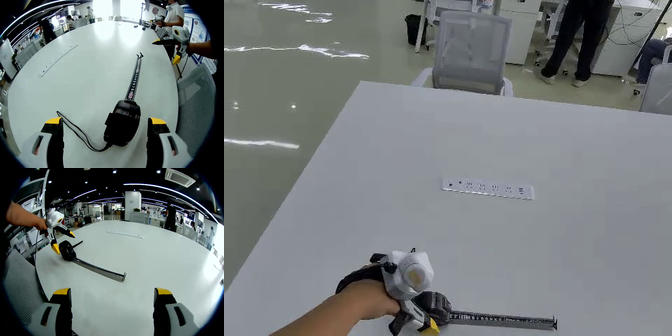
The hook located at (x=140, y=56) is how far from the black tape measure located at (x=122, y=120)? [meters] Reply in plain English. The straight-line distance between the black tape measure located at (x=122, y=120) and the hook located at (x=140, y=56) is 0.300 m.
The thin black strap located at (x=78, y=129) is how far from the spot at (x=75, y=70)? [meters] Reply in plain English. The straight-line distance between the spot at (x=75, y=70) and the thin black strap located at (x=78, y=129) is 0.202 m.
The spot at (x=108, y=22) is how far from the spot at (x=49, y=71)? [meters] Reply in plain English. The straight-line distance between the spot at (x=49, y=71) and the spot at (x=108, y=22) is 1.354 m.
